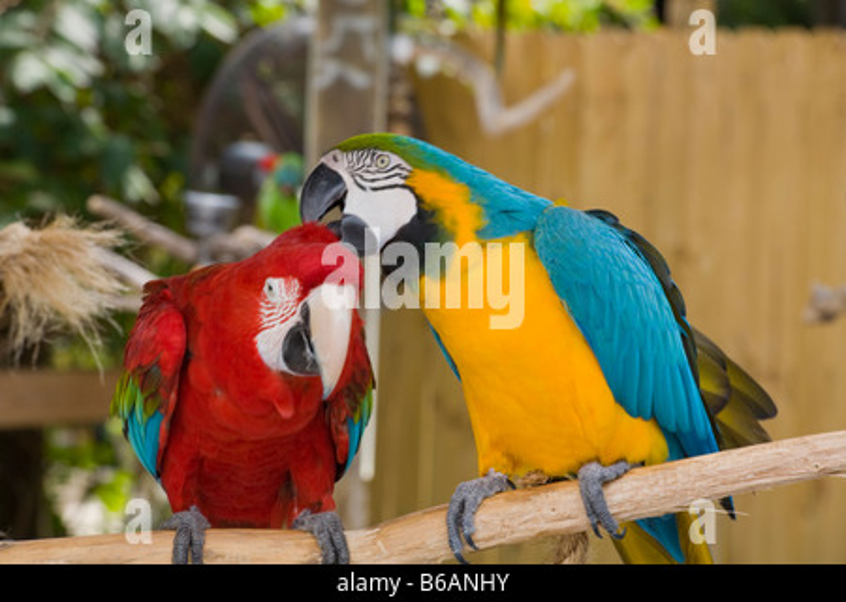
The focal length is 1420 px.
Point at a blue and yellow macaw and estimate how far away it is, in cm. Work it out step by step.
Pixel: (564, 337)
Edge pixels: (346, 142), (730, 510)
Apparent size = √((730 - 346)² + (510 - 142)²) = 532 px
Physical size ≈ 42.0 cm
Depth = focal length · physical size / apparent size = 1420 · 42.0 / 532 = 112.1 cm
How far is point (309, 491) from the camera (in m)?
1.196
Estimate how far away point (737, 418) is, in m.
1.130
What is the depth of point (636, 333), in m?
1.128
